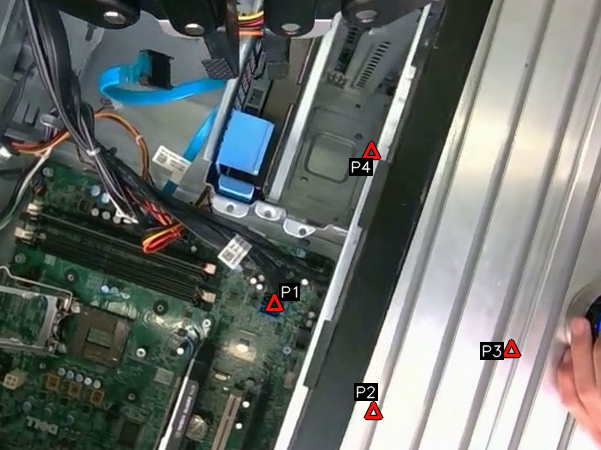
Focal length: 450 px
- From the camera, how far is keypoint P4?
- ~37.4 centimeters
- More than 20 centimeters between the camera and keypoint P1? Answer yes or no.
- yes
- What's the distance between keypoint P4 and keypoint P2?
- ~21.8 centimeters
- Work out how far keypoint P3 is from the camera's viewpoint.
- ~38.4 centimeters
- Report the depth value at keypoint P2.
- ~38.2 centimeters
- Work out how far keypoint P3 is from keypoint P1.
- ~20.5 centimeters
